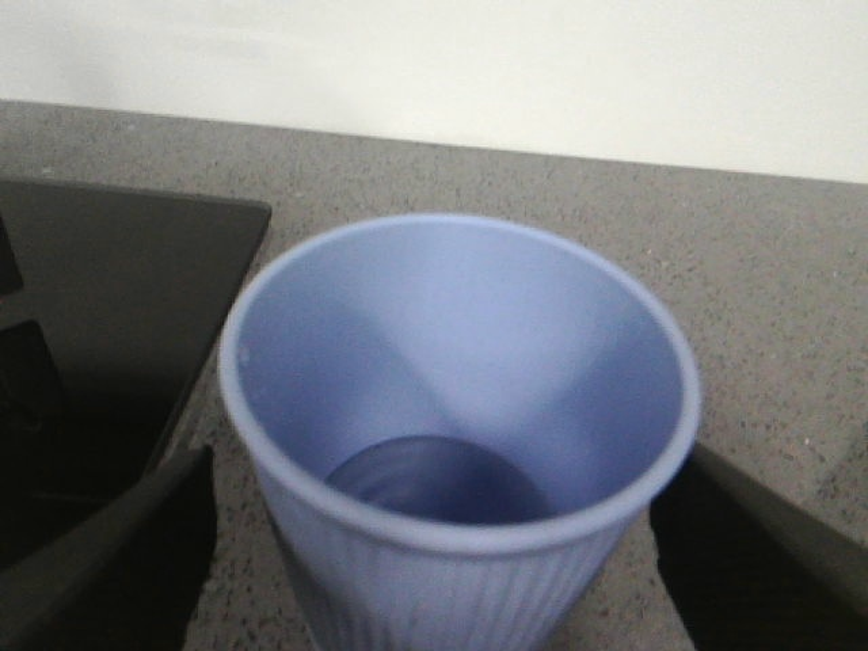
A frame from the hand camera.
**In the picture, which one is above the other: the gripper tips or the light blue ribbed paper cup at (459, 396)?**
the light blue ribbed paper cup at (459, 396)

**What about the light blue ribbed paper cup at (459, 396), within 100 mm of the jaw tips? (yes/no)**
yes

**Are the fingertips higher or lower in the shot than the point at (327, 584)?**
higher

